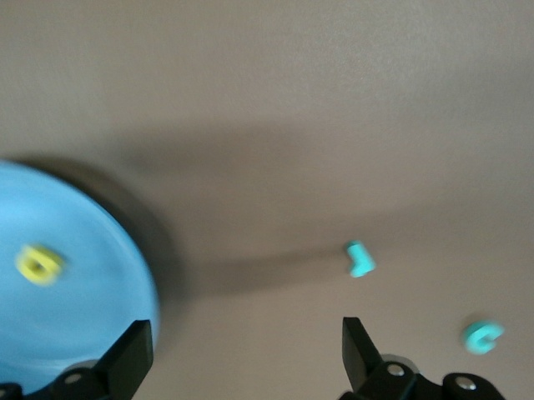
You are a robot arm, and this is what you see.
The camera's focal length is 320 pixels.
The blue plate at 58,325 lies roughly 18.6 cm from the fingertips.
